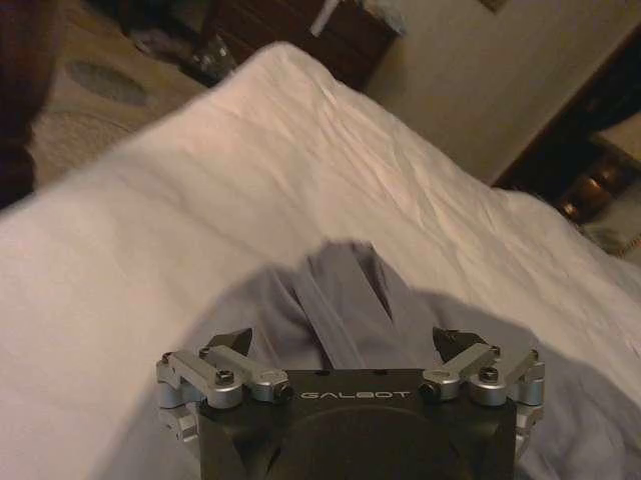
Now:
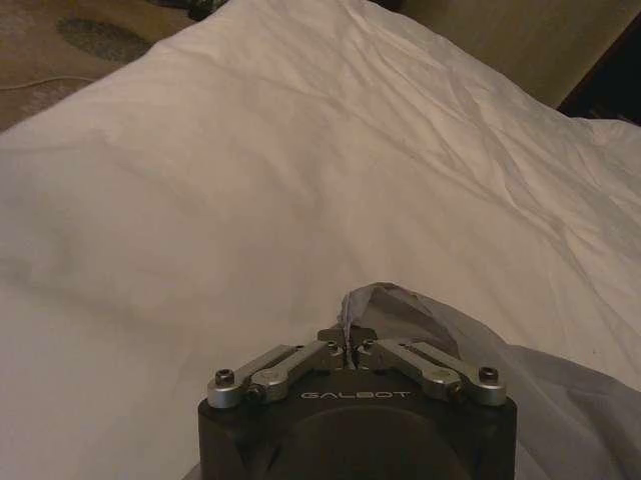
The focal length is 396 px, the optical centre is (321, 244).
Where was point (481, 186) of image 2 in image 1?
[402, 213]
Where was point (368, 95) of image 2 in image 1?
[332, 149]
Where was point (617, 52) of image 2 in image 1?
[537, 145]
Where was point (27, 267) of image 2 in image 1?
[172, 199]
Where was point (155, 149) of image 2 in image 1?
[215, 160]
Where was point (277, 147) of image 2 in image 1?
[278, 169]
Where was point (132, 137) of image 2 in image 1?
[202, 152]
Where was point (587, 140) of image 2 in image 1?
[499, 206]
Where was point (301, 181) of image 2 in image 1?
[292, 189]
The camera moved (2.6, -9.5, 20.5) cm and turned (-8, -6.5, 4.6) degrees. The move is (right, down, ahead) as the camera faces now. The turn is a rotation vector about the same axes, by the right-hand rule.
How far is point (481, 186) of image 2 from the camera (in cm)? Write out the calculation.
Match in image 1: (402, 213)
Lens distortion: small
With the camera's turn undone = (402, 213) rotated by (8, 6.5, -4.6) degrees = (447, 146)
Disparity in y = 146 - 186 = -40 px
Pixels from centre = 146 - 244 = -98 px
Depth = (focal length × move down - pixels from centre × move ahead) / disparity = (396 × (-9.5) - (-98) × 20.5) / (-40) = (-3762 - (-2009)) / (-40) = -1753 / (-40) = 43.8 cm
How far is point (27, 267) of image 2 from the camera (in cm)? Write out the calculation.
Match in image 1: (172, 199)
Lens distortion: small
With the camera's turn undone = (172, 199) rotated by (8, 6.5, -4.6) degrees = (213, 155)
Disparity in x = 213 - 27 = 186 px
Pixels from centre = 213 - 321 = -108 px
Depth = (focal length × move right - pixels from centre × move ahead) / disparity = (396 × 2.6 - (-108) × 20.5) / 186 = (1029.6 - (-2214)) / 186 = 3243.6 / 186 = 17.4 cm
